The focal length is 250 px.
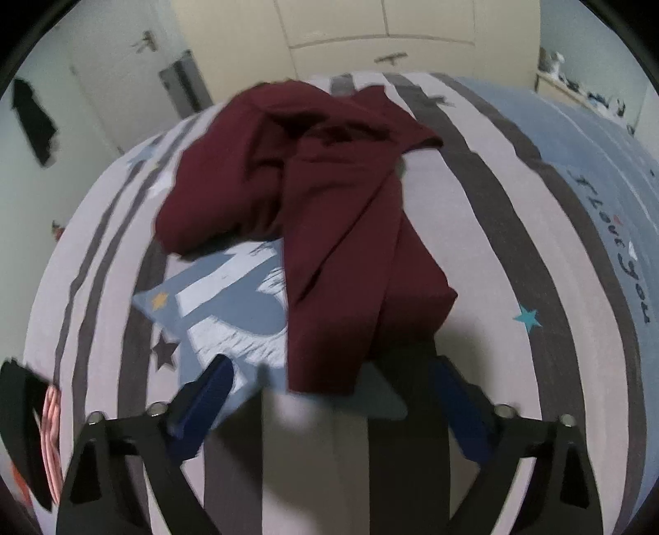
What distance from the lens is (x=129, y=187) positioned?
0.303 metres

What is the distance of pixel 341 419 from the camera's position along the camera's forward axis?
12.4 centimetres

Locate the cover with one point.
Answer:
(609,164)

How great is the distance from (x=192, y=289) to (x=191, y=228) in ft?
0.155

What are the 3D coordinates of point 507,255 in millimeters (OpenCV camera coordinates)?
(128, -22, 150)

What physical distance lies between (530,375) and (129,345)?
0.298 meters

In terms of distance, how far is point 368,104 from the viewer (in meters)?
0.263

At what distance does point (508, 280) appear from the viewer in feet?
0.465

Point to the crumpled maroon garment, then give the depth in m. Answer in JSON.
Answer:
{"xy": [329, 197], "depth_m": 0.158}

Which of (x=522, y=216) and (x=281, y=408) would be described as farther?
(x=522, y=216)

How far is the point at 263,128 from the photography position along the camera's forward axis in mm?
179

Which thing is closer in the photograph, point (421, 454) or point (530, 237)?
point (421, 454)

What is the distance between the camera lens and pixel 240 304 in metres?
0.167

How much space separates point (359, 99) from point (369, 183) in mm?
213

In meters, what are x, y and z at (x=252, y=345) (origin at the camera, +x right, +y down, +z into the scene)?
(-0.047, 0.037, 0.152)

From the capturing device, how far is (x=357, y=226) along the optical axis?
0.493 ft

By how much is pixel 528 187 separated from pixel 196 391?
28.8 cm

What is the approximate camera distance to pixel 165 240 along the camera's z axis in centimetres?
17.6

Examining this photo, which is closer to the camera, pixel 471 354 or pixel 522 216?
pixel 471 354
